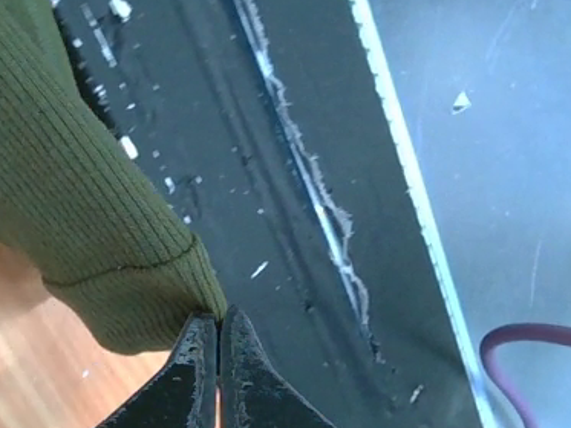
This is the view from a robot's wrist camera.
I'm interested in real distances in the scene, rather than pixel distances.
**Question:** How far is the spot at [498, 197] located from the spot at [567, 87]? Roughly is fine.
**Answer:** 9 centimetres

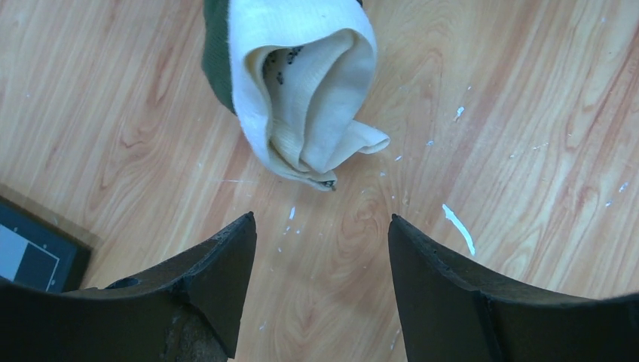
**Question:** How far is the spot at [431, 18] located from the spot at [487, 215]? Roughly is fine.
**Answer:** 13 centimetres

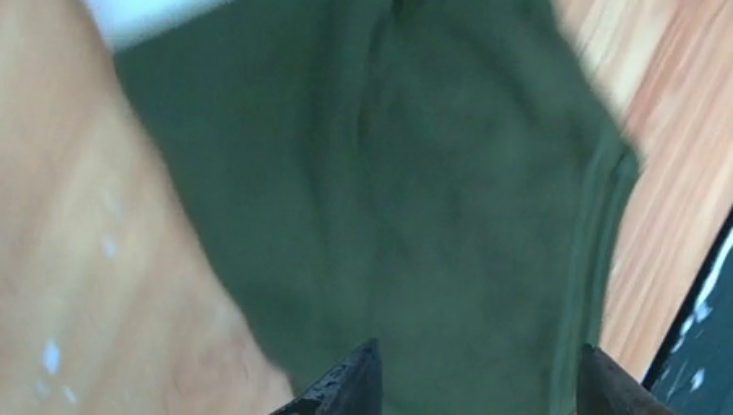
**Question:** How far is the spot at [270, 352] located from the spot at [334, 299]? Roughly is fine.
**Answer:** 3 centimetres

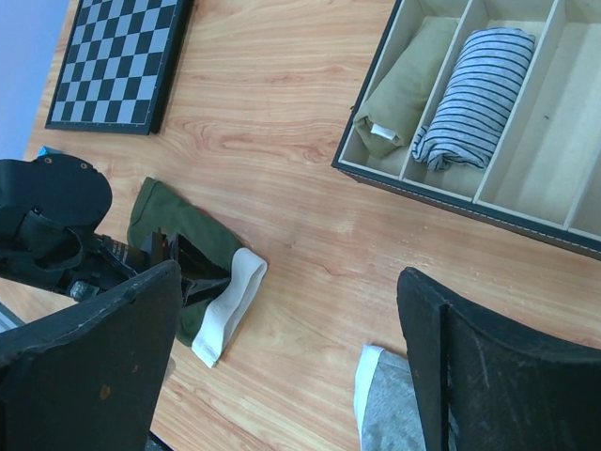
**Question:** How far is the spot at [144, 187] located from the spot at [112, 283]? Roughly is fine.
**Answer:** 24 centimetres

